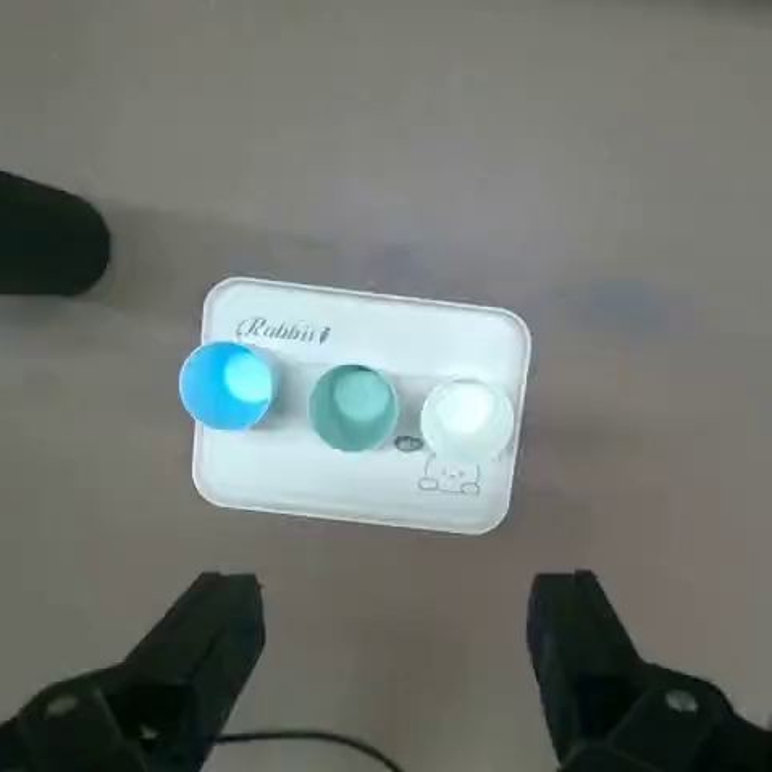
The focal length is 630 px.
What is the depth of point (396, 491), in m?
0.614
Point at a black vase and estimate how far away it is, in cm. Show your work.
Location: (8, 243)
Opposite edges: (15, 175), (15, 294)
Span in the image = 294 - 175 = 119 px
Actual span ~ 9.0 cm
Depth = focal length * actual span / span in the image = 630 * 9.0 / 119 = 47.6 cm
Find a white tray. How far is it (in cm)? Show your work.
Location: (294, 486)
Opposite edges: (180, 386), (520, 426)
Span in the image = sqrt((520 - 180)**2 + (426 - 386)**2) = 342 px
Actual span ~ 31.0 cm
Depth = focal length * actual span / span in the image = 630 * 31.0 / 342 = 57.1 cm
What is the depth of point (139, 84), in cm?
56.0
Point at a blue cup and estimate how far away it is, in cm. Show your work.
Location: (228, 386)
Opposite edges: (180, 385), (278, 385)
Span in the image = 278 - 180 = 98 px
Actual span ~ 7.9 cm
Depth = focal length * actual span / span in the image = 630 * 7.9 / 98 = 50.8 cm
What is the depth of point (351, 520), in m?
0.618
